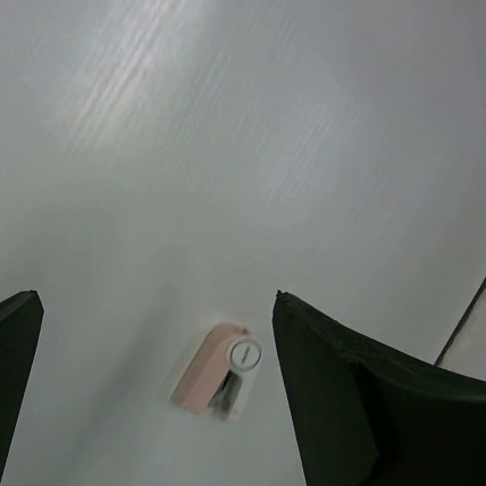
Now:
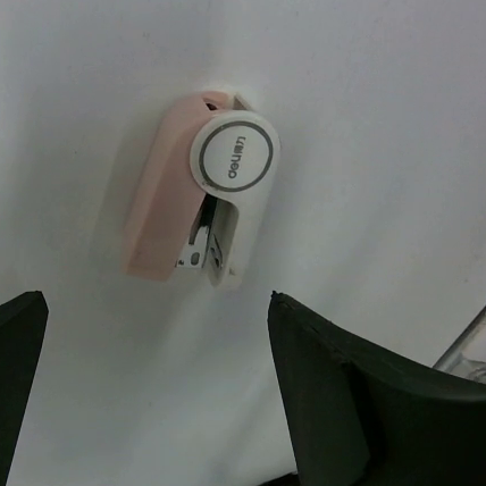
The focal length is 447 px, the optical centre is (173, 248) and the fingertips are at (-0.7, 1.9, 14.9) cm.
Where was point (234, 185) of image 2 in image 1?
[243, 367]
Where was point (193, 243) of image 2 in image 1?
[217, 396]
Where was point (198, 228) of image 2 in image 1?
[220, 389]
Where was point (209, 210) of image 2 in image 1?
[227, 379]
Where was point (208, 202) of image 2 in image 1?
[228, 376]
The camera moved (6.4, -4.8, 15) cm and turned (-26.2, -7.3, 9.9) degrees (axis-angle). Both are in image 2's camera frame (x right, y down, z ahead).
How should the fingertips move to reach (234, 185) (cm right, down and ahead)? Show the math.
Match in image 1: (243, 367)
Lens distortion: small
With the camera's turn undone = (243, 367) rotated by (26.2, 7.3, -9.9) degrees = (305, 141)
Disparity in x = 305 - 234 = 71 px
Pixels from centre = 305 - 173 = 132 px
Depth = (focal length * move right - pixels from centre * move ahead) / disparity = (447 * 6.4 - 132 * 15) / 71 = (2860.8 - 1980) / 71 = 880.8 / 71 = 12.4 cm
Right of the camera = (x - centre x) * depth / focal length = (234 - 173) * 12.4 / 447 = 1.7 cm
Down from the camera = (y - centre y) * depth / focal length = (185 - 248) * 12.4 / 447 = -1.7 cm
Offset = (right, down, depth) - fingertips = (1.7, -1.7, 12.4) - (-0.7, 1.9, 14.9) = (2.4, -3.6, -2.5) cm
Is that point where the fingertips would close? no
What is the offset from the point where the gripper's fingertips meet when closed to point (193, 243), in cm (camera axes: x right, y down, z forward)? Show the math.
Match in image 1: (217, 396)
Lens distortion: small
With the camera's turn undone = (217, 396) rotated by (26.2, 7.3, -9.9) degrees = (280, 173)
Disparity in x = 280 - 193 = 87 px
Pixels from centre = 280 - 173 = 107 px
Depth = (focal length * move right - pixels from centre * move ahead) / disparity = (447 * 6.4 - 107 * 15) / 87 = (2860.8 - 1605) / 87 = 1255.8 / 87 = 14.4 cm
Right of the camera = (x - centre x) * depth / focal length = (193 - 173) * 14.4 / 447 = 0.6 cm
Down from the camera = (y - centre y) * depth / focal length = (243 - 248) * 14.4 / 447 = -0.2 cm
Offset = (right, down, depth) - fingertips = (0.6, -0.2, 14.4) - (-0.7, 1.9, 14.9) = (1.3, -2.1, -0.5) cm
Is that point where the fingertips would close? maybe
